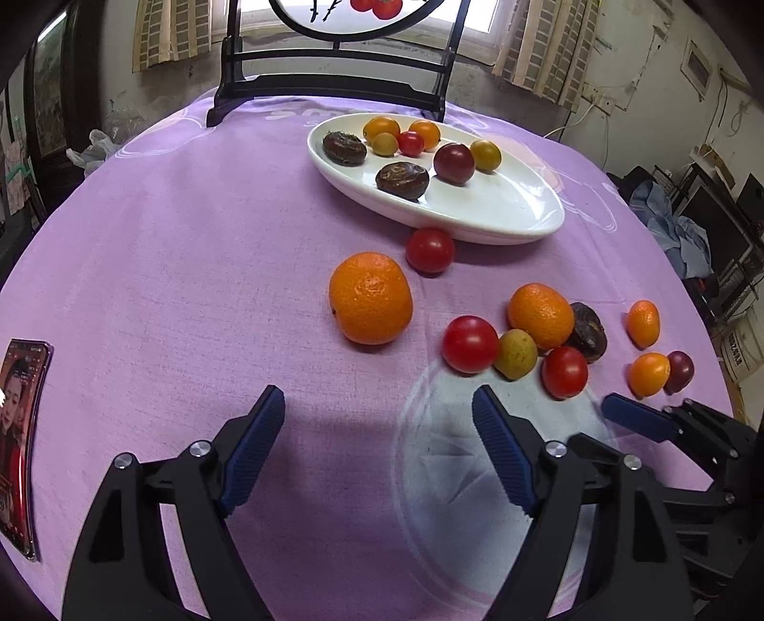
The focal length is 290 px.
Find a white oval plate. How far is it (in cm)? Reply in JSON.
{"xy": [502, 210], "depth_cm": 25.5}
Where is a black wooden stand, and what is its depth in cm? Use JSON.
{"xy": [330, 86], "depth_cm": 35.6}
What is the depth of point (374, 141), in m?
0.268
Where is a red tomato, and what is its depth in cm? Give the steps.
Location: (430, 250)
Edges: (410, 237), (449, 265)
Size in pixels = √((449 − 410)² + (265 − 237)²) = 48 px
True size ≈ 3.1 cm
Distance = focal length × true size / size in pixels = 290 × 3.1 / 48 = 18.7 cm
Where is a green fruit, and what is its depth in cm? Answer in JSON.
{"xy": [516, 354], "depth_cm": 14.3}
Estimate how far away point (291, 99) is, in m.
0.376
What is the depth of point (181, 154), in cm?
24.4
